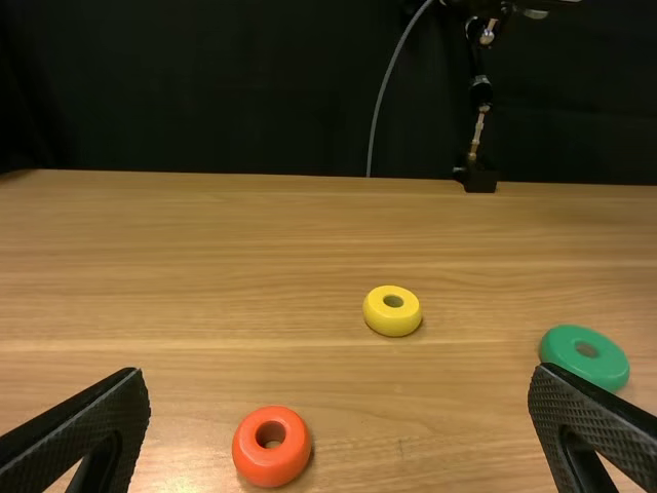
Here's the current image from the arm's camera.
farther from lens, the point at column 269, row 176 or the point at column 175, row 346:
the point at column 269, row 176
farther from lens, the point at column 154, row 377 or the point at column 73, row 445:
the point at column 154, row 377
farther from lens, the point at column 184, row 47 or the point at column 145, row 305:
the point at column 184, row 47
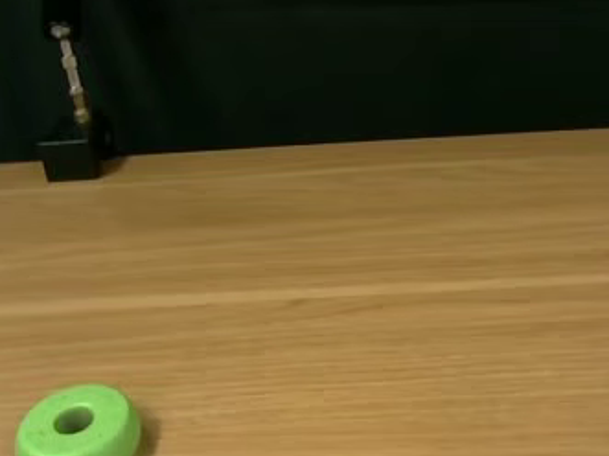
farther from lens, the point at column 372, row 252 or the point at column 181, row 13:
the point at column 181, row 13
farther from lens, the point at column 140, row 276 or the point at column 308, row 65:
the point at column 308, row 65
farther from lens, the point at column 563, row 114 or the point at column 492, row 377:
the point at column 563, row 114
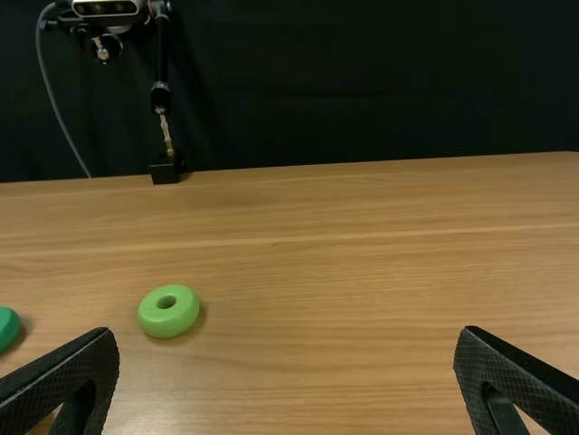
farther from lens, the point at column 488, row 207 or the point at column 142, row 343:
the point at column 488, row 207
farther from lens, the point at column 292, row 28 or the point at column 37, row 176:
the point at column 37, row 176
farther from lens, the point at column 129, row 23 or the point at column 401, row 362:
the point at column 129, row 23
